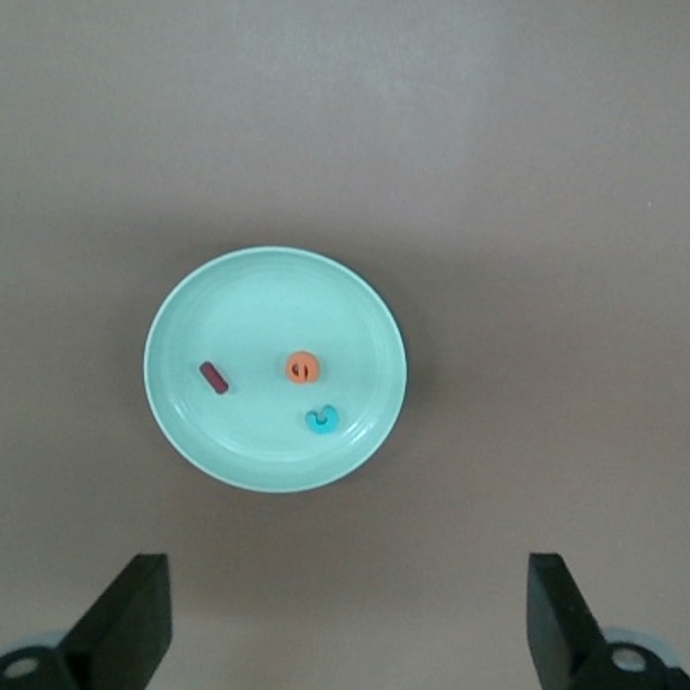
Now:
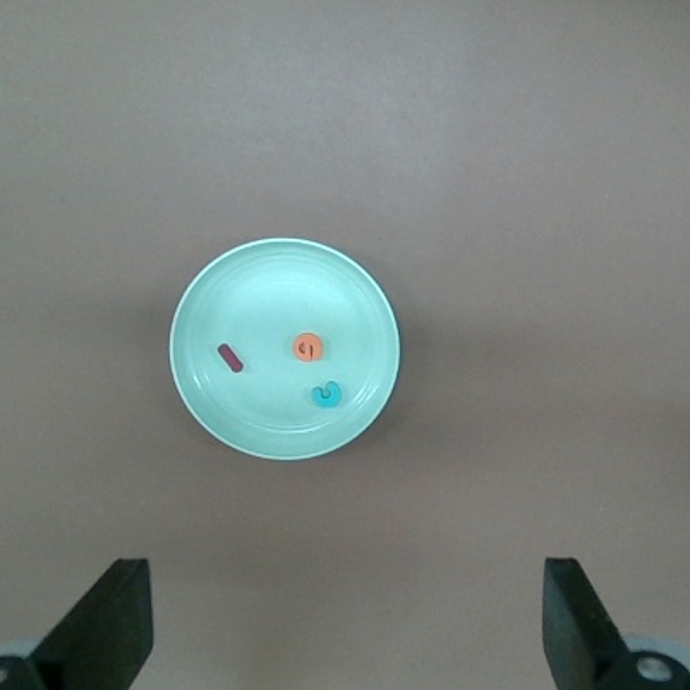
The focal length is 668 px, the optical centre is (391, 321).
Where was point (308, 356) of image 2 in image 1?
[302, 377]
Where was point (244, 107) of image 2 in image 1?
[232, 89]
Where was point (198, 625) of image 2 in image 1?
[176, 658]
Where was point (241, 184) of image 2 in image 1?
[227, 180]
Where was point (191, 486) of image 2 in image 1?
[169, 514]
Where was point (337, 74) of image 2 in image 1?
[342, 53]
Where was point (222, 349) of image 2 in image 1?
[204, 367]
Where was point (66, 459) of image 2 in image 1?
[28, 482]
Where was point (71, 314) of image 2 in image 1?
[31, 325]
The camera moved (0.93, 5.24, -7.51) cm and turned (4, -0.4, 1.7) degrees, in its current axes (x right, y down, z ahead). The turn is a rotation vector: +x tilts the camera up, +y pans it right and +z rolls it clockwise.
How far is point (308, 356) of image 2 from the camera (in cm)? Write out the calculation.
Match in image 1: (302, 377)
Lens distortion: small
Without the rotation = (302, 377) rotated by (-4, 0.4, -1.7) degrees = (308, 427)
Disparity in y = 427 − 356 = 71 px
Pixels from centre = 427 − 321 = 106 px
Depth = (focal length × move down − pixels from centre × move ahead) / disparity = (668 × 5.24 − 106 × (-7.51)) / 71 = (3500.32 − (-796.06)) / 71 = 4296.38 / 71 = 60.5 cm
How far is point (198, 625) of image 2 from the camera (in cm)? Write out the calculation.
Match in image 1: (176, 658)
Lens distortion: small
Without the rotation = (176, 658) rotated by (-4, 0.4, -1.7) degrees = (184, 724)
Disparity in y = 724 − 625 = 99 px
Pixels from centre = 724 − 321 = 403 px
Depth = (focal length × move down − pixels from centre × move ahead) / disparity = (668 × 5.24 − 403 × (-7.51)) / 99 = (3500.32 − (-3026.53)) / 99 = 6526.85 / 99 = 65.9 cm
